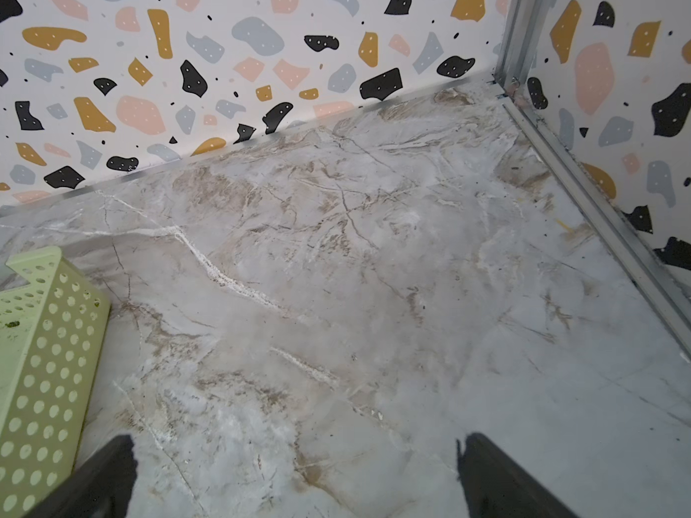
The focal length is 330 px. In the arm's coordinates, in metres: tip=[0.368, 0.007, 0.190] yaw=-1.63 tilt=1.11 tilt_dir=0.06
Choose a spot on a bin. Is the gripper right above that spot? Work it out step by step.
Bin: at (35, 379)
Where the gripper would land: (361, 495)
Error right in the image ≈ -0.245 m
Error up in the image ≈ 0.070 m
Image right, in the arm's axes = (cos(yaw), sin(yaw)) = (cos(-1.63), sin(-1.63)) = (-0.059, -0.998)
Image up, in the arm's axes = (-sin(yaw), cos(yaw)) = (0.998, -0.059)
Move = error right × image right + error up × image up = -0.245 × (-0.059, -0.998) + 0.070 × (0.998, -0.059) = (0.084, 0.240) m
Goal = tip + move = (0.368, 0.007) + (0.084, 0.240) = (0.452, 0.247) m
Length of the move = √(0.084² + 0.240²) = 0.254 m
Lined up (within 0.02 m)? 0.254 ≥ 0.02, so no
